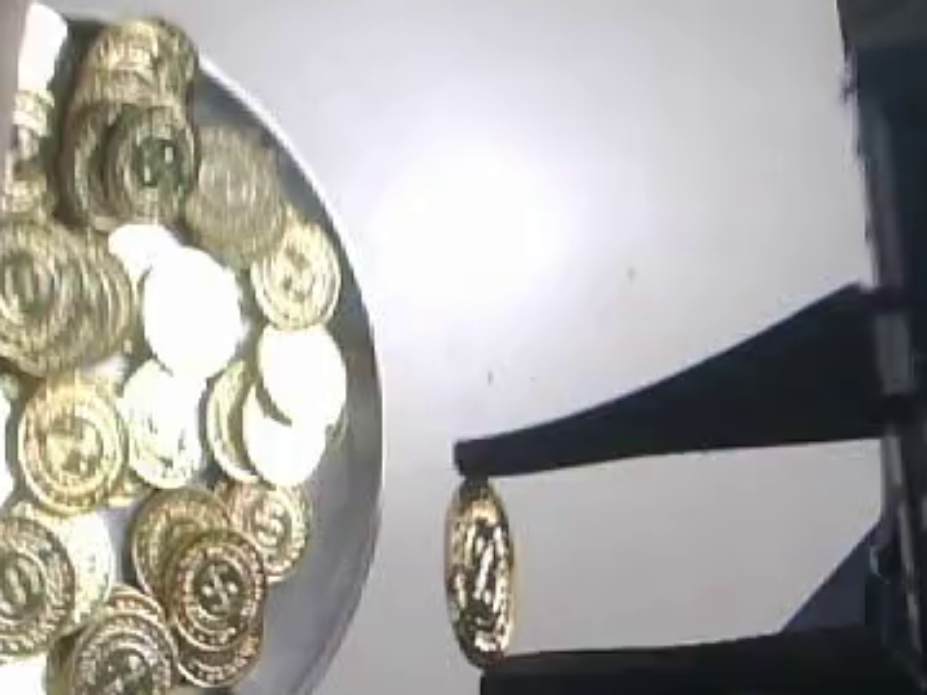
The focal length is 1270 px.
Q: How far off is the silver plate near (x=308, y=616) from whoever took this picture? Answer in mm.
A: 374mm
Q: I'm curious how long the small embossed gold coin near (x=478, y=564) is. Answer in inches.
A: 1.4in
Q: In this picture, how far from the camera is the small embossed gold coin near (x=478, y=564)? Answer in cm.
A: 23.8cm
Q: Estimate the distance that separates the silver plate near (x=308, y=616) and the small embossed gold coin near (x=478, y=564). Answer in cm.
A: 14.8cm
